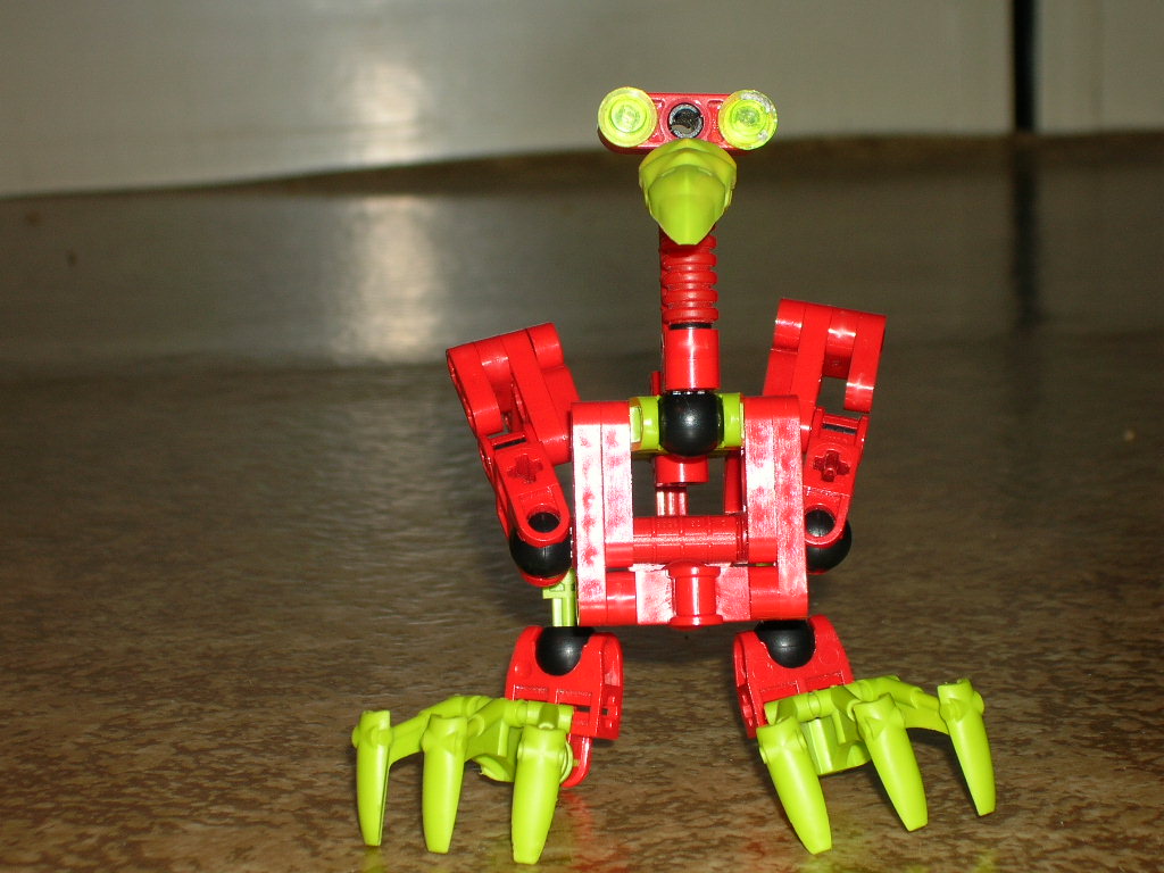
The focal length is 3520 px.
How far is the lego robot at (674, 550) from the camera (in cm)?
49.7
